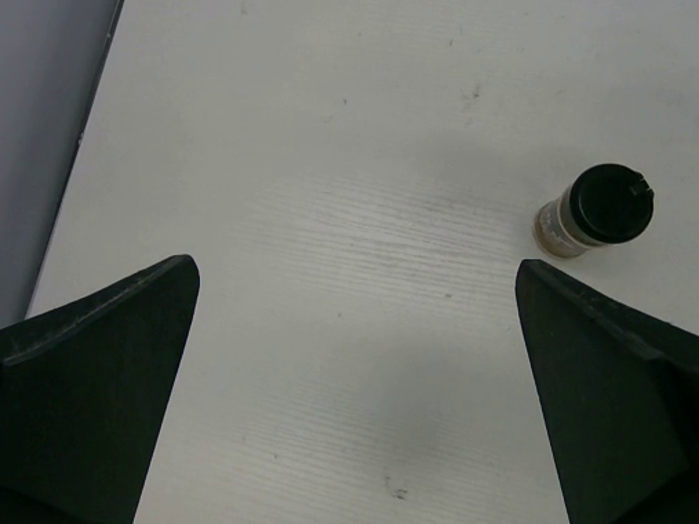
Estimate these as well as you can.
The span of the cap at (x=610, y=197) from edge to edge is 4 cm.
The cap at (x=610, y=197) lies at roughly 26 cm from the camera.
